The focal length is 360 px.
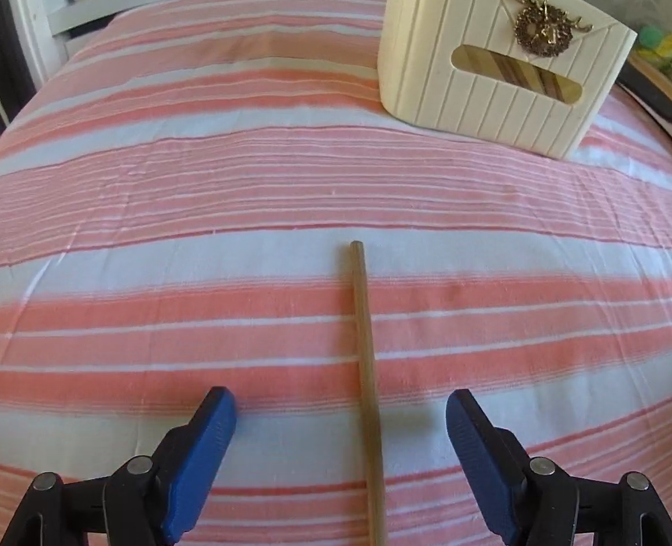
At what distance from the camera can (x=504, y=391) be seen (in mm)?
124

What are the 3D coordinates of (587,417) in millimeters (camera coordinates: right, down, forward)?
(110, 60, 118)

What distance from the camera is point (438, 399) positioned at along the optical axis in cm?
12.1

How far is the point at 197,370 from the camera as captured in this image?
0.391 feet

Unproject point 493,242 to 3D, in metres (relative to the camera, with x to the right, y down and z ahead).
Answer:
(0.079, -0.016, 0.166)

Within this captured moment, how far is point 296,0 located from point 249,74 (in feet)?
0.944

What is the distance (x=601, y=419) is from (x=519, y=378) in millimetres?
50

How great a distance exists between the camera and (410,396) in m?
0.121

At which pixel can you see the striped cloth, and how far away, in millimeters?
[169, 220], 157 millimeters

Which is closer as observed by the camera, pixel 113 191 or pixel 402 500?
pixel 402 500

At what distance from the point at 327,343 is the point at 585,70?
22.7cm

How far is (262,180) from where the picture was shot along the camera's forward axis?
175 mm

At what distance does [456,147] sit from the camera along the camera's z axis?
0.684ft

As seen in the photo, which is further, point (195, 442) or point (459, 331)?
point (459, 331)

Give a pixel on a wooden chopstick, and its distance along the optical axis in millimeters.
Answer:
(368, 410), 117 millimeters

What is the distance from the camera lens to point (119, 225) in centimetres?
15.3

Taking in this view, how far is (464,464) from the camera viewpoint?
0.091 meters

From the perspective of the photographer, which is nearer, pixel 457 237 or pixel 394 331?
pixel 394 331

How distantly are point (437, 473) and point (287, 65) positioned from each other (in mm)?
290
